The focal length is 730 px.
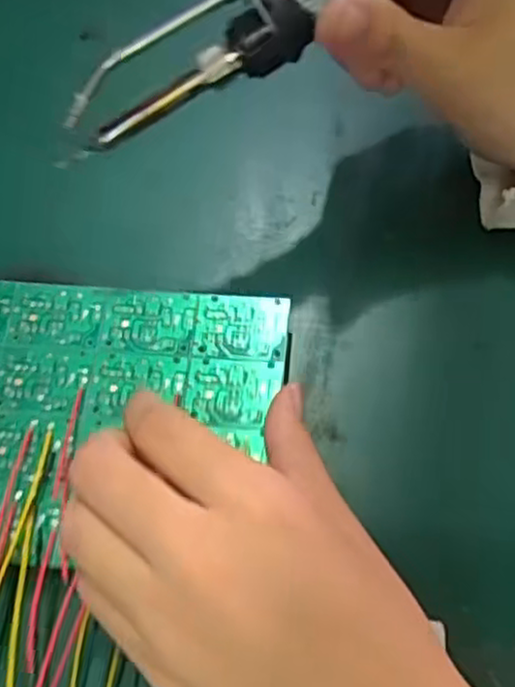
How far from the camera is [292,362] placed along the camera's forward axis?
281 millimetres

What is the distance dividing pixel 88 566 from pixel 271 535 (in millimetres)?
54

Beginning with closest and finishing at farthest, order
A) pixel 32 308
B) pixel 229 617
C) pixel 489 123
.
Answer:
pixel 229 617 → pixel 489 123 → pixel 32 308

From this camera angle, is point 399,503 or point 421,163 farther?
point 421,163

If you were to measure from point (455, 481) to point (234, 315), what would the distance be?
102mm

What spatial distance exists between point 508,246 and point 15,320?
0.195 m

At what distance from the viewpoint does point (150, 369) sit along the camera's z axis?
27.0 centimetres

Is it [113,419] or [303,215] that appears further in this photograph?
[303,215]

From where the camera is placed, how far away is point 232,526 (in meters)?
0.190

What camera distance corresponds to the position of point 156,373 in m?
0.269

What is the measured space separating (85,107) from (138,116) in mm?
17

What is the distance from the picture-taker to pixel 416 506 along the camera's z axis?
257mm

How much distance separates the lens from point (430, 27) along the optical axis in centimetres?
23.3

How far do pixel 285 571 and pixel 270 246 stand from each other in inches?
6.11

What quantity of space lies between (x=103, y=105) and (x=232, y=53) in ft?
0.149

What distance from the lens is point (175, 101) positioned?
0.240 m

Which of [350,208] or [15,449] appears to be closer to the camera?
[15,449]

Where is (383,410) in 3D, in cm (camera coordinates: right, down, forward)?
(4.8, 2.6, 27.2)

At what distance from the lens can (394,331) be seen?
0.930ft

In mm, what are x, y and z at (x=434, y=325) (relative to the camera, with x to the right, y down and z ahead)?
(70, -7, 283)

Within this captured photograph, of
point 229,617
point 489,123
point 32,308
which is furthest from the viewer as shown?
point 32,308

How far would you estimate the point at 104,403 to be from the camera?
26.7 cm

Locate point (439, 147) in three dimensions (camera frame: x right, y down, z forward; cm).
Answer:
(7.8, -8.3, 30.7)
